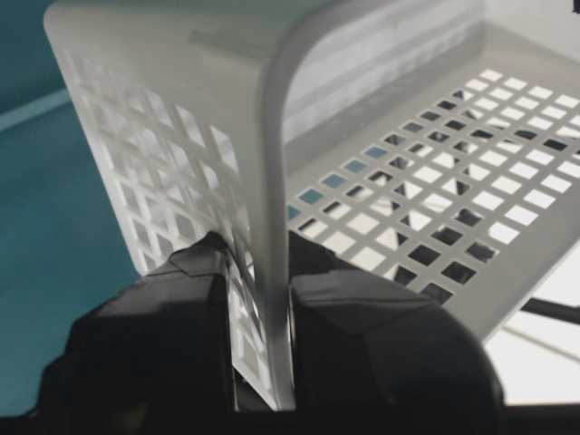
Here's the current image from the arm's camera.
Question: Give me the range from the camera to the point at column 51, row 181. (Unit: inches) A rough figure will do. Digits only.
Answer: 22

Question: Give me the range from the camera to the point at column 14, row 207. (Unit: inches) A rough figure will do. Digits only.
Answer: 21

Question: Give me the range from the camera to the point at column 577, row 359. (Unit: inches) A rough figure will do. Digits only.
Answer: 53

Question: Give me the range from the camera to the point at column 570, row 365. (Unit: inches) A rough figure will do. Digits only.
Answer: 53

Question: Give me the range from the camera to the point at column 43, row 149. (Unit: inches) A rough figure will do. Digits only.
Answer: 21

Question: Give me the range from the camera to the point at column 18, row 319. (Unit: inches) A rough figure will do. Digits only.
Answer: 22

